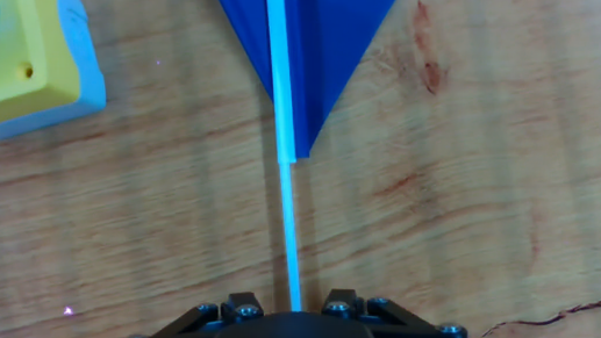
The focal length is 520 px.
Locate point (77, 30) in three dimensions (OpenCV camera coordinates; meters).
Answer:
(-0.114, -0.071, 0.268)

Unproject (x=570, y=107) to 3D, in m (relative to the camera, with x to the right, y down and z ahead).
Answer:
(0.144, -0.033, 0.282)

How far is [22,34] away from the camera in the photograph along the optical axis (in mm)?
224

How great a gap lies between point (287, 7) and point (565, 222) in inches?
7.34

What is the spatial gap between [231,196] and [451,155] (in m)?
0.12

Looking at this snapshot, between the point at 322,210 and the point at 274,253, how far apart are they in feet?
0.11

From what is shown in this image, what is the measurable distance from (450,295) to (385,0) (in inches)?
6.36

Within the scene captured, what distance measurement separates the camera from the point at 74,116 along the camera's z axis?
0.28 meters

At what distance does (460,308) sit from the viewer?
11.05 inches

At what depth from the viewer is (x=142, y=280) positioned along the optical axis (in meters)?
0.29

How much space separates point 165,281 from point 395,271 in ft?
0.41

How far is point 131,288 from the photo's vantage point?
0.29 meters

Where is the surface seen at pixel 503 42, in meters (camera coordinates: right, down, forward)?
(0.109, -0.068, 0.284)

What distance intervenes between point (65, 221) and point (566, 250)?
270 mm

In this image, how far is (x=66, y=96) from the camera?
0.24 m

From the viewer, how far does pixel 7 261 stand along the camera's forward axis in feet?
0.95

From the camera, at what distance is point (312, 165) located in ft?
0.94

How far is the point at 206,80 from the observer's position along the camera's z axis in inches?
11.37
